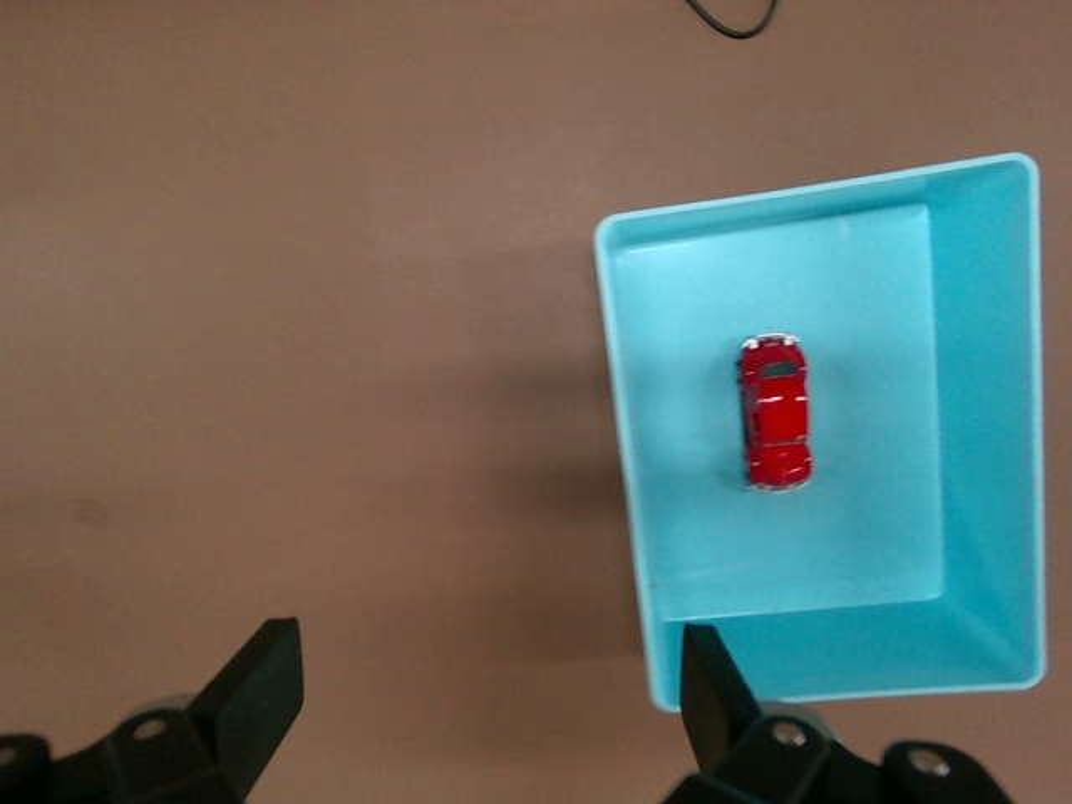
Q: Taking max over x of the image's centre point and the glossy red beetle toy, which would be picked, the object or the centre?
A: the object
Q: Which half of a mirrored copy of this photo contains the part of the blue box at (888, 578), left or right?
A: left
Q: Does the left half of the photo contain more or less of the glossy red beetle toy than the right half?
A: less
